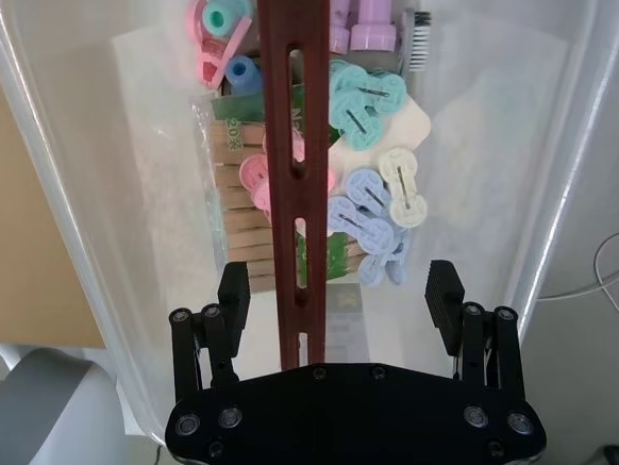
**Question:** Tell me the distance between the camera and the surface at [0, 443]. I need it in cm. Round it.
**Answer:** 45 centimeters

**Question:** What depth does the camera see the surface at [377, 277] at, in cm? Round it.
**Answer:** 30 centimeters

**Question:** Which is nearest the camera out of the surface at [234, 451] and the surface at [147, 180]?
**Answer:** the surface at [234, 451]

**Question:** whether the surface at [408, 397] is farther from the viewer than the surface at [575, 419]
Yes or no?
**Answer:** no

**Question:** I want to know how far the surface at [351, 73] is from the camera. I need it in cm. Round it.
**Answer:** 23 centimeters

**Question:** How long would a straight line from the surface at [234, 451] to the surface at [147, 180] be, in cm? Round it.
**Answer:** 24 centimeters

